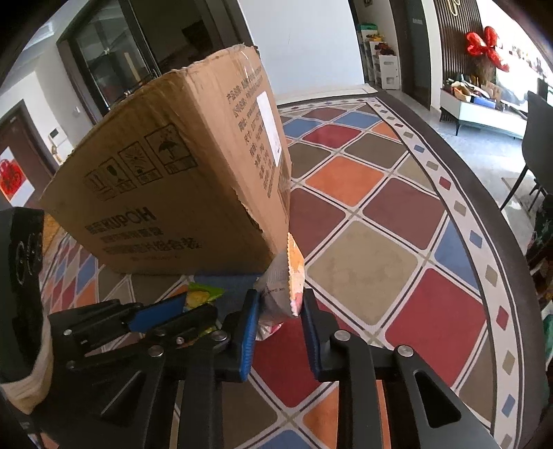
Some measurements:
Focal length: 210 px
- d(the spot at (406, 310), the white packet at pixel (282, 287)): 90 mm
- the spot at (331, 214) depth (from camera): 190 mm
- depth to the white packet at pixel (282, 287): 106 mm
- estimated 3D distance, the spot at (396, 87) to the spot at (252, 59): 3572 mm
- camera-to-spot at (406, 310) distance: 121 mm
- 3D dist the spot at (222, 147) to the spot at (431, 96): 2835 mm
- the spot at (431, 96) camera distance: 1578 mm
